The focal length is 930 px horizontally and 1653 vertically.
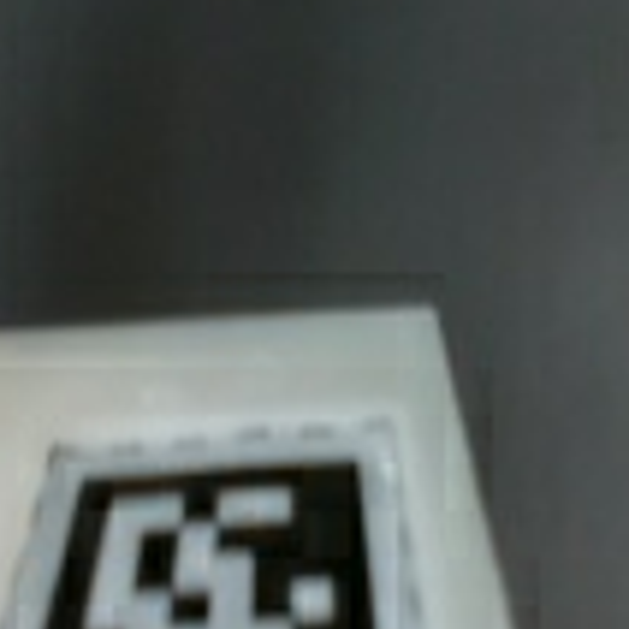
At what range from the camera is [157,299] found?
14.1cm

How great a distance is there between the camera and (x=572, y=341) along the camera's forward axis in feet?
0.48

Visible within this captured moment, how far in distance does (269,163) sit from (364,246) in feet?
0.05

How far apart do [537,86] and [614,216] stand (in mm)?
17

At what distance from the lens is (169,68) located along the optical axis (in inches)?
5.28

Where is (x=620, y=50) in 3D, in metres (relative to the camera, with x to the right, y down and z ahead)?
(0.045, -0.022, 0.139)

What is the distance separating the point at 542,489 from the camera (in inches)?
5.98

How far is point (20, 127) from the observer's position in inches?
5.27

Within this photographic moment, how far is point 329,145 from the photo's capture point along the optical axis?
5.44 inches

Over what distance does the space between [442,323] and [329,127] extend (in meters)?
0.03

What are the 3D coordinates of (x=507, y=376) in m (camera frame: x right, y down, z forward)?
(0.030, 0.006, 0.148)

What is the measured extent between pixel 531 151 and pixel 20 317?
0.08 m

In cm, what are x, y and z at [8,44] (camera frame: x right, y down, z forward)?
(-4.3, -2.1, 13.2)

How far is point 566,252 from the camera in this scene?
14.4 cm

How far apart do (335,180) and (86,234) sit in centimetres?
3.7

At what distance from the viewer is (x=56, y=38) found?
0.13 metres

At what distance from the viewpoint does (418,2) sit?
0.14 meters

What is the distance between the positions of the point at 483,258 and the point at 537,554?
31 millimetres
